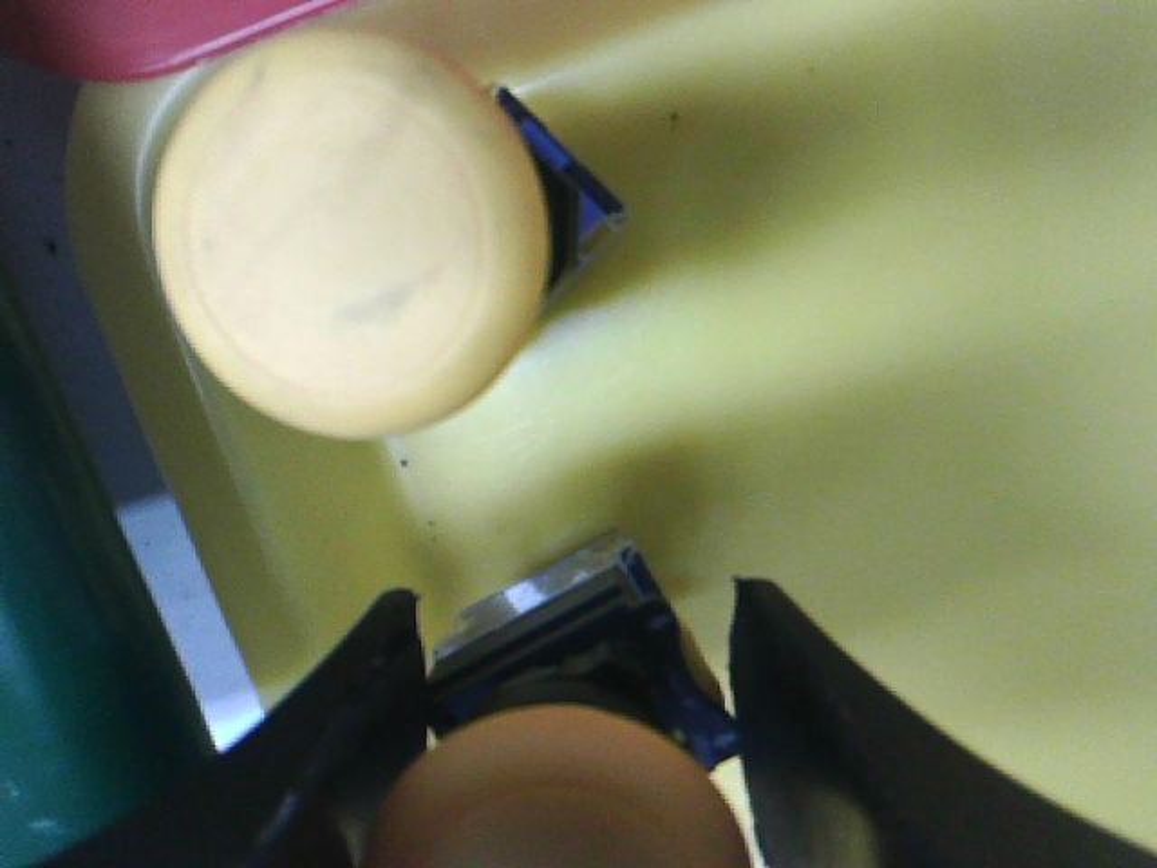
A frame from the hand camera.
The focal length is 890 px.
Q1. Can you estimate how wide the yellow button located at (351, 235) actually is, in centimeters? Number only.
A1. 4

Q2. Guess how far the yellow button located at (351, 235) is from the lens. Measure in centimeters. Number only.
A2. 8

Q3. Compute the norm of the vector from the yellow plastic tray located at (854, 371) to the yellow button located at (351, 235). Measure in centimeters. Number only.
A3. 10

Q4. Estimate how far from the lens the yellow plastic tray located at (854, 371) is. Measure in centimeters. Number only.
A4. 16

